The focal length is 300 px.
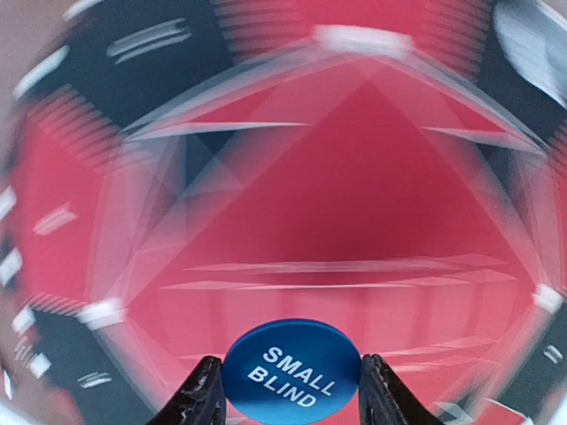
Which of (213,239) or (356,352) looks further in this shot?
(213,239)

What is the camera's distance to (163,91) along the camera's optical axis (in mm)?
130

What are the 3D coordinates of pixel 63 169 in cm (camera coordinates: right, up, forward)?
(-12.6, 2.3, 13.6)

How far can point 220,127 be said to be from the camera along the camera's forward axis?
0.133m

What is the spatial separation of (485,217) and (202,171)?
0.150 m

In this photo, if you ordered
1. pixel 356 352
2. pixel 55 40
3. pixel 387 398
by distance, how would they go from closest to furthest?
pixel 387 398
pixel 356 352
pixel 55 40

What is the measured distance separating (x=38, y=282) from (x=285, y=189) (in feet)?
0.563

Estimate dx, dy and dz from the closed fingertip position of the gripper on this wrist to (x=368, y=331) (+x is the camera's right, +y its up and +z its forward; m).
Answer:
(0.042, -0.011, 0.057)

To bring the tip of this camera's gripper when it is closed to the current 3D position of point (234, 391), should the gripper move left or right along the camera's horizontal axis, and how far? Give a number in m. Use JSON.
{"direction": "left", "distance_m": 0.019}

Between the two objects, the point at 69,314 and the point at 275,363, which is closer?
the point at 275,363

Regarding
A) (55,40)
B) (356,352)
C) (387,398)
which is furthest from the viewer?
(55,40)

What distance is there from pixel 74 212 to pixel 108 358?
0.312 ft

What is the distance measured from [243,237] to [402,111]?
3.85 inches

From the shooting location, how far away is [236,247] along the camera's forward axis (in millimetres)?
142

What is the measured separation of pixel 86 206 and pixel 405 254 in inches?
6.71

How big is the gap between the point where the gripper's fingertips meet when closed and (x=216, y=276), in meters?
0.068

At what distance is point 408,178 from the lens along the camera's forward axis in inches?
5.41

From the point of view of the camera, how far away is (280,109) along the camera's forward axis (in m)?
0.132

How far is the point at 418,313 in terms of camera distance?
14.8 cm

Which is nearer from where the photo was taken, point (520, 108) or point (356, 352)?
point (356, 352)

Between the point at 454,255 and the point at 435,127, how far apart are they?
68 millimetres

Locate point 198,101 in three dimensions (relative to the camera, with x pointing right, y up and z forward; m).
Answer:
(-0.042, 0.051, 0.131)

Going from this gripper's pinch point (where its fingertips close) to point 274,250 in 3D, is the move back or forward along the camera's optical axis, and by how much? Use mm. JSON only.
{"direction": "forward", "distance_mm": 50}

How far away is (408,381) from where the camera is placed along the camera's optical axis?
156mm

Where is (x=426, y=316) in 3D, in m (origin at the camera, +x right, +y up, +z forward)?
(0.077, -0.059, 0.149)

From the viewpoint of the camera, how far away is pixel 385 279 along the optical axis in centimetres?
14.5

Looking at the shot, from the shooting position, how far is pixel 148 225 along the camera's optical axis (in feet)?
0.460
